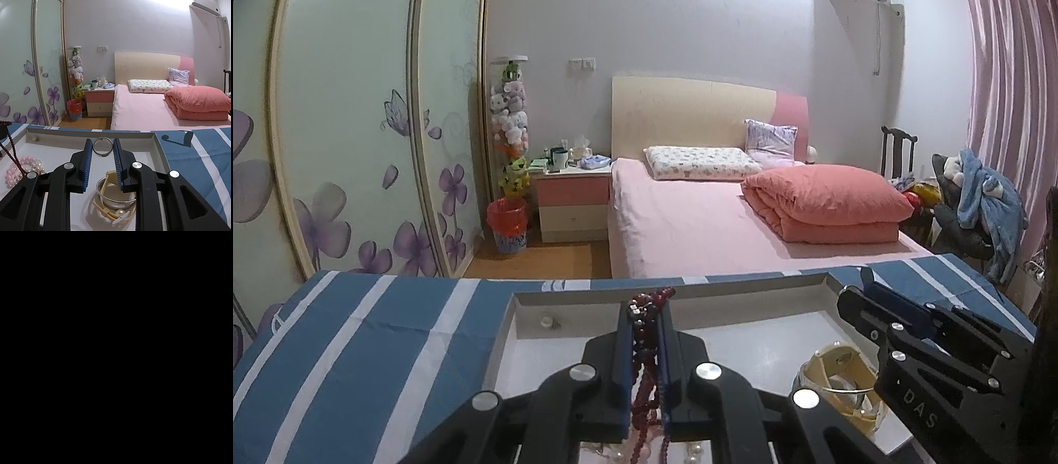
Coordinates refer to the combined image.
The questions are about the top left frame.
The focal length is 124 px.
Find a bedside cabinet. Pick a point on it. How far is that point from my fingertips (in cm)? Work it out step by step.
Where the fingertips would meet: pixel (103, 145), depth ≈ 12.9 cm
Bedside cabinet: pixel (99, 101), depth ≈ 191.3 cm
Ahead = object depth - fingertip depth = 191.3 - 12.9 = 178.4 cm
Right of the fingertips ≈ -4.7 cm
Down from the fingertips ≈ -18.5 cm
Distance = sqrt(ahead^2 + right^2 + down^2) = sqrt(178.4^2 + (-4.7)^2 + (-18.5)^2) = 179.4 cm
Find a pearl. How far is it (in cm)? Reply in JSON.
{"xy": [118, 213], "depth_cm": 10.5}
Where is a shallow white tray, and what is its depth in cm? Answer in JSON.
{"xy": [160, 151], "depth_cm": 20.2}
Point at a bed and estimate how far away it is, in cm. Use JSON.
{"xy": [143, 109], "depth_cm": 117.2}
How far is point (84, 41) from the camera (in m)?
1.893
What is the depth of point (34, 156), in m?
0.234
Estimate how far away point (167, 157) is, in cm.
21.7
